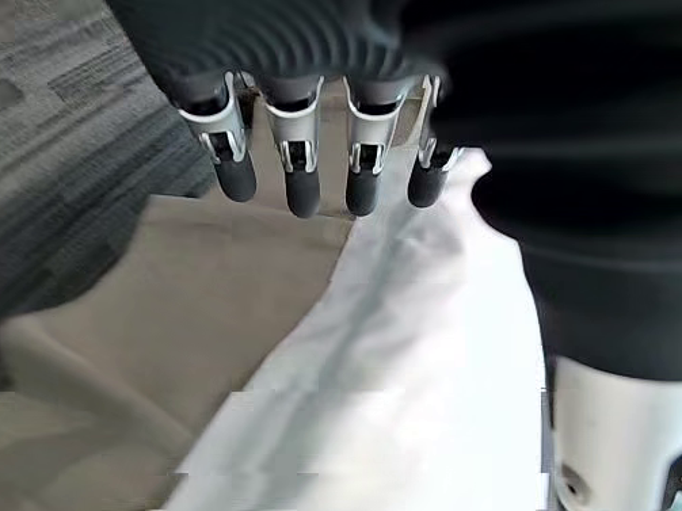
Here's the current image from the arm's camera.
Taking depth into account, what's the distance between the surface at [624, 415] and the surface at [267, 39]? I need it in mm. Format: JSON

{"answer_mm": 79}

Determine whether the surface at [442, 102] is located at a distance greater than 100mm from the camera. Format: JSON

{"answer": false}

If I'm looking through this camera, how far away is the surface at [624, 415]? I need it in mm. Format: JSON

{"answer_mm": 64}

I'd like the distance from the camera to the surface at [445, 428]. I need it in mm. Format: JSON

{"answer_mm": 232}

